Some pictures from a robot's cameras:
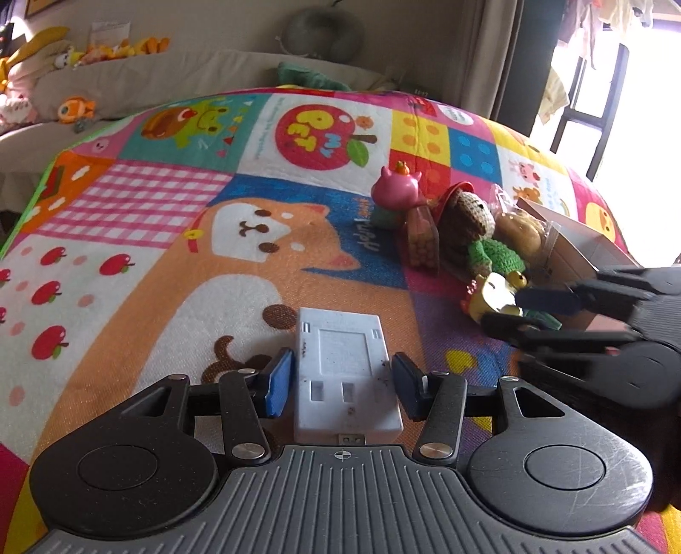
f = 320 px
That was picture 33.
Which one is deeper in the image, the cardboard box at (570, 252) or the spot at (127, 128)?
the spot at (127, 128)
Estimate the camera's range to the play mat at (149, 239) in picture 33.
around 24.3 centimeters
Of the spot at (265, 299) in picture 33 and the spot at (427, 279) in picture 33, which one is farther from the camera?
the spot at (427, 279) in picture 33
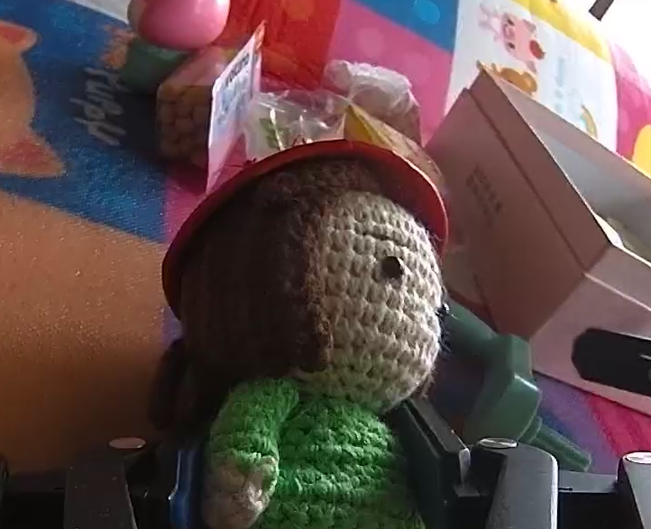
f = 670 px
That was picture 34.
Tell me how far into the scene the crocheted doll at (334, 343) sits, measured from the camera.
around 12.9 centimeters
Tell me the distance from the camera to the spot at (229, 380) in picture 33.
around 9.1 centimeters
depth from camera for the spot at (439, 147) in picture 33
around 45.9 centimeters
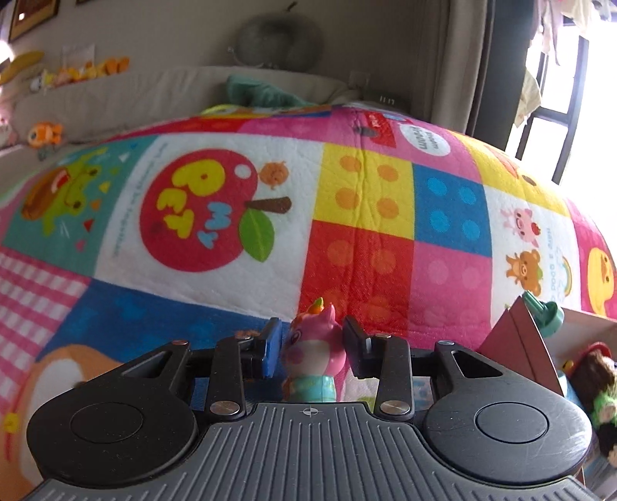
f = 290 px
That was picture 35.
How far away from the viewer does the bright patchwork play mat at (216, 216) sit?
around 25.2 centimeters
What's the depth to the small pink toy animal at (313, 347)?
around 13.6 centimeters
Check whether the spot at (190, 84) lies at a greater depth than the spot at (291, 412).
yes
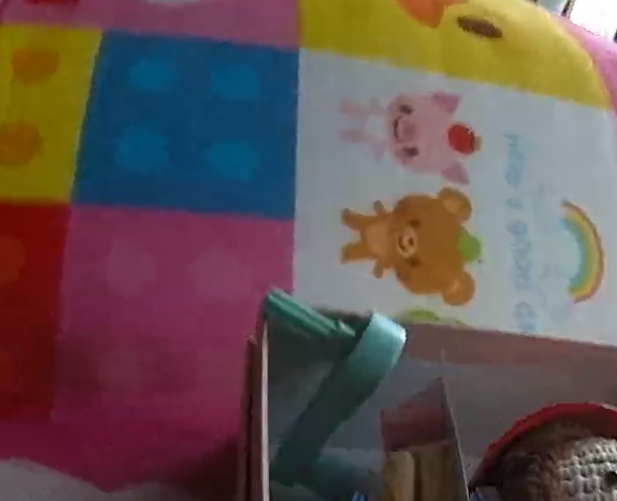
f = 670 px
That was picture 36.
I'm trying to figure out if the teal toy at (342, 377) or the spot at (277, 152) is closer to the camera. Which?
the teal toy at (342, 377)
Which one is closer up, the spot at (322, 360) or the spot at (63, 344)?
the spot at (322, 360)
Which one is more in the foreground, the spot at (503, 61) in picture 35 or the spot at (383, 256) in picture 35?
the spot at (383, 256) in picture 35
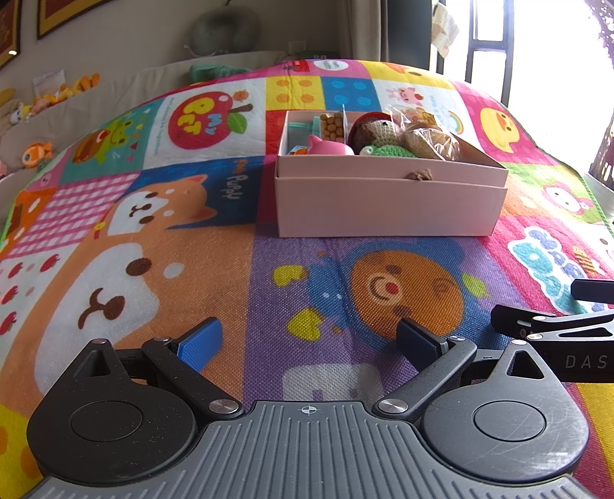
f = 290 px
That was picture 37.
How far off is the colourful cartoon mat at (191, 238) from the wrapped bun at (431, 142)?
around 23.4 centimeters
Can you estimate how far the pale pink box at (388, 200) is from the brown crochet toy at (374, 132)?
around 11.2 centimeters
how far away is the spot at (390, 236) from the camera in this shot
around 23.5 centimeters
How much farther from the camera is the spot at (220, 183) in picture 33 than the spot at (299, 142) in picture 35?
6.7 centimeters
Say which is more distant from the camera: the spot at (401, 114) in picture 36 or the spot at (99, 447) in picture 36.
the spot at (401, 114) in picture 36
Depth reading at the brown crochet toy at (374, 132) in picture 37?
around 28.0 centimeters
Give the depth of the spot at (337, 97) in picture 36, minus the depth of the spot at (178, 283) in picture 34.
18.9 centimeters
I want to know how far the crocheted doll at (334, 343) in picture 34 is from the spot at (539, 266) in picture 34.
around 18.0 centimeters
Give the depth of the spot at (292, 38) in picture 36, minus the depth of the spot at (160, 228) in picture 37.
9.7 centimeters
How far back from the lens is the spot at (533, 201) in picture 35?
around 31.1 centimeters
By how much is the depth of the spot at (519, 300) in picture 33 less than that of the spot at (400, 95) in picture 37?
26.1 centimeters
